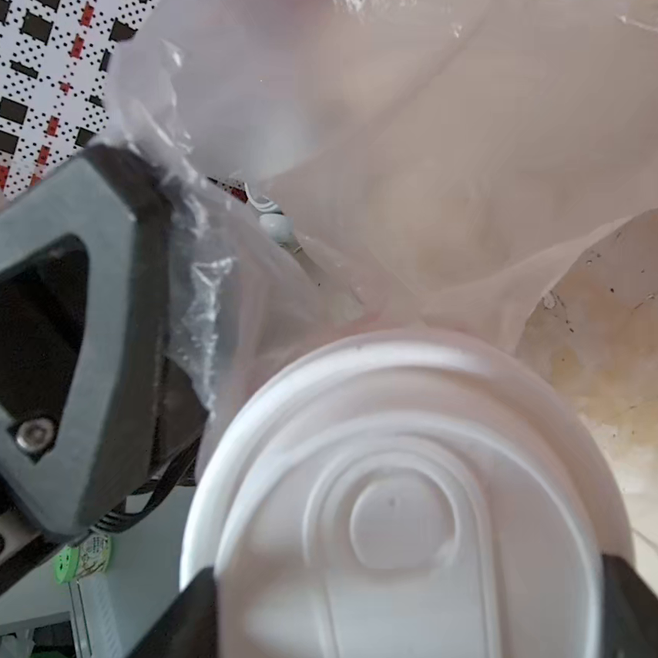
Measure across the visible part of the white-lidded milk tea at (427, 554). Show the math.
Actual span ≈ 7.5 cm
Edge pixels: (184, 554), (602, 554)
Span in pixels = 602 - 184 = 418 px
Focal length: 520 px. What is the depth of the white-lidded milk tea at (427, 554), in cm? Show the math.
Distance = focal length * actual span / span in pixels = 520 * 7.5 / 418 = 9.3 cm
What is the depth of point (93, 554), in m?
0.710
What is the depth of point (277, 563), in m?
0.091
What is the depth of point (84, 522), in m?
0.117
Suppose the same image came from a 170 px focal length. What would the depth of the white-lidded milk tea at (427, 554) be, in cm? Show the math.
Distance = focal length * actual span / span in pixels = 170 * 7.5 / 418 = 3.1 cm
